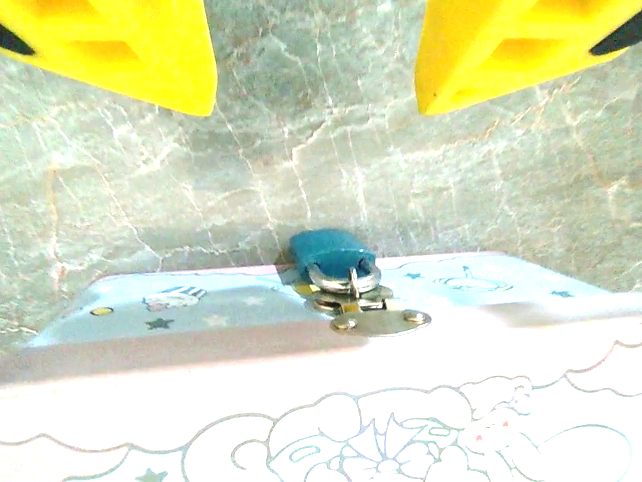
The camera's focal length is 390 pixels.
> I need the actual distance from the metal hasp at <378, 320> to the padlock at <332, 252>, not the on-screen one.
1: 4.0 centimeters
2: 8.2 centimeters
1
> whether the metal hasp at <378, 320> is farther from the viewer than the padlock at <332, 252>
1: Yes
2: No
2
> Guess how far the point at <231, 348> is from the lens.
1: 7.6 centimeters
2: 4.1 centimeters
1
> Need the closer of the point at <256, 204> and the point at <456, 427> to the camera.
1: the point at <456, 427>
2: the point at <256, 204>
1
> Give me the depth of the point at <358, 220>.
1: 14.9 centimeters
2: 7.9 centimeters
1
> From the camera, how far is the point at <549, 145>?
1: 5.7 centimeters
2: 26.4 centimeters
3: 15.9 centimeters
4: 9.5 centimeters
3
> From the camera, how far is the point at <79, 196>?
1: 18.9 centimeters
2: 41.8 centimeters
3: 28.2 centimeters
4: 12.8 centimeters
4
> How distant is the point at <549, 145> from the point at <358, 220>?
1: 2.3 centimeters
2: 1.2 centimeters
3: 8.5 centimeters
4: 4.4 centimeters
3
